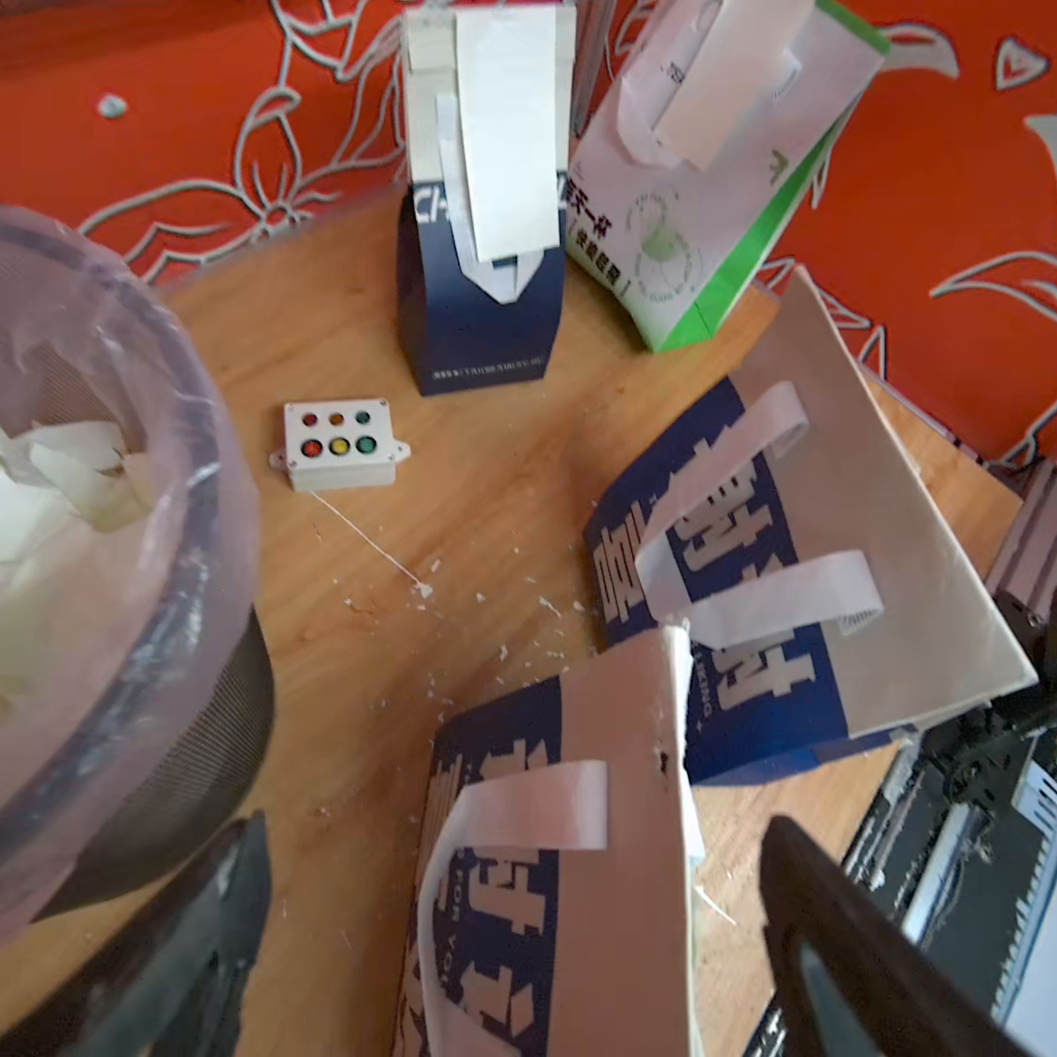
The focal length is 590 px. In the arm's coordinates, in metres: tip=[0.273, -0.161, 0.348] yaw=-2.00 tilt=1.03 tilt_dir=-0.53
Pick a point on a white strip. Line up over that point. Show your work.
White strip: at (546, 805)
Where the gripper would land: (435, 883)
Offset right in the picture ~ 0.032 m
Offset up in the picture ~ 0.020 m
Picture right, in the arm's axes = (cos(yaw), sin(yaw)) = (cos(-2.00), sin(-2.00)) = (-0.416, -0.909)
Picture up, in the arm's axes = (-sin(yaw), cos(yaw)) = (0.909, -0.416)
Move = offset right * picture right + offset up * picture up = 0.032 * (-0.416, -0.909) + 0.020 * (0.909, -0.416) = (0.005, -0.037) m
Target = tip + move = (0.273, -0.161) + (0.005, -0.037) = (0.278, -0.198) m
Distance to move = sqrt(0.005**2 + (-0.037)**2) = 0.037 m
Lined up already (within 0.02 m)? 0.037 >= 0.02, so no
